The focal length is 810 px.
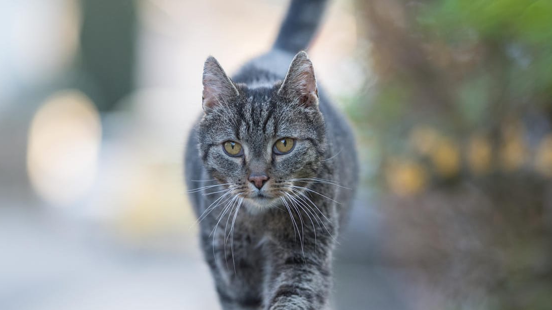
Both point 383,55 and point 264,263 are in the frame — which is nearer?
point 264,263

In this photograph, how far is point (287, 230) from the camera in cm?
208

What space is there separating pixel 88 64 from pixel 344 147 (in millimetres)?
22022

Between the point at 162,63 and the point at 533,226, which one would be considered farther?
the point at 162,63

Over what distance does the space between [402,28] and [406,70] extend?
197mm

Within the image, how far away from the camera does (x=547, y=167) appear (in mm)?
3290

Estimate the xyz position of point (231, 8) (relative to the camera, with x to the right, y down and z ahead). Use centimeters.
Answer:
(-103, -337, 1871)

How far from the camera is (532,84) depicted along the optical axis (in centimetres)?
270

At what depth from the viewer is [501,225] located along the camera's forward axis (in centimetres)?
352

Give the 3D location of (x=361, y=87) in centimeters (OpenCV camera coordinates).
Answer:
(41, -32, 387)

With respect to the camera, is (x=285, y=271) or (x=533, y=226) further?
(x=533, y=226)

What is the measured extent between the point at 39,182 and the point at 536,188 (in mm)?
13684

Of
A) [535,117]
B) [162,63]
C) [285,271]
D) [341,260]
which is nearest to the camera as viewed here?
[285,271]

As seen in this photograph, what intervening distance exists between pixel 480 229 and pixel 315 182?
171cm

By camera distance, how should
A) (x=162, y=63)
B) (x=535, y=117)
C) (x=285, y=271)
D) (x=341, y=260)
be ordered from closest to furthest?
(x=285, y=271)
(x=535, y=117)
(x=341, y=260)
(x=162, y=63)

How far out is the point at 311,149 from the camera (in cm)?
204

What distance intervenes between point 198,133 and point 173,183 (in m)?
8.59

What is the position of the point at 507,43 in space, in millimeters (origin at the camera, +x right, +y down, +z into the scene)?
(964, -466, 3364)

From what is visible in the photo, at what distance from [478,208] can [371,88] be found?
31.1 inches

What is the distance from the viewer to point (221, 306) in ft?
7.38

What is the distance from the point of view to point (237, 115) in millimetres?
2065

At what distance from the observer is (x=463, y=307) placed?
12.1ft

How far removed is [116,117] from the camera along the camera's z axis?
15.4m
